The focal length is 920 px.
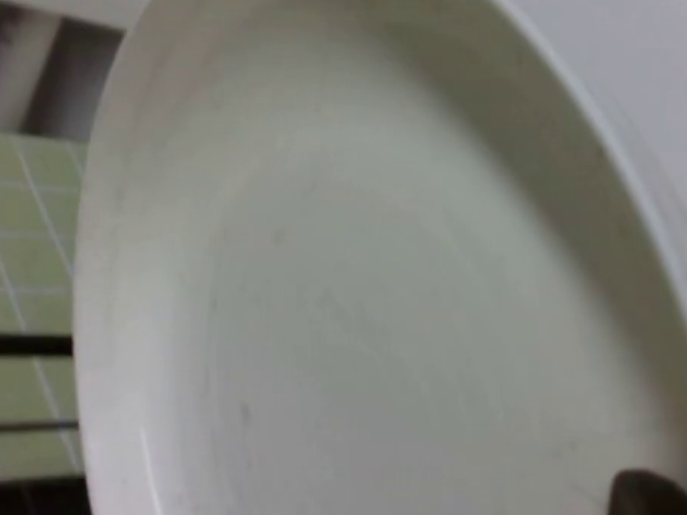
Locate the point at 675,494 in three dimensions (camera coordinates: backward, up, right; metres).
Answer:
(-0.106, -0.027, 0.038)

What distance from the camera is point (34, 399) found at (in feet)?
1.486

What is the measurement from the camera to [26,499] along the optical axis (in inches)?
16.03

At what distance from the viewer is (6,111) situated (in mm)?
776

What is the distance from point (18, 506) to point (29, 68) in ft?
1.473

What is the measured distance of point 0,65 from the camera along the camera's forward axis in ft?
2.441

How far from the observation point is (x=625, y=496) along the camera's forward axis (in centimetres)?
10.8

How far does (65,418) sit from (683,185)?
12.01 inches

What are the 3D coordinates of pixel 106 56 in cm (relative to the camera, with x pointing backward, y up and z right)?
(-75.7, 16.3, -19.2)

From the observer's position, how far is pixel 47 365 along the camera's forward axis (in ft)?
1.549

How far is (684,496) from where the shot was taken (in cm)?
10.6

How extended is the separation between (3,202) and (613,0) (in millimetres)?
356

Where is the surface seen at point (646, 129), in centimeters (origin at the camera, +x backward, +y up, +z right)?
(-38.5, 5.3, 12.6)

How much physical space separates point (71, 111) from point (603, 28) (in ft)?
1.757

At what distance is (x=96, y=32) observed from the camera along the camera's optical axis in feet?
2.473

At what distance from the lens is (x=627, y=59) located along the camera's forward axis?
39.5cm
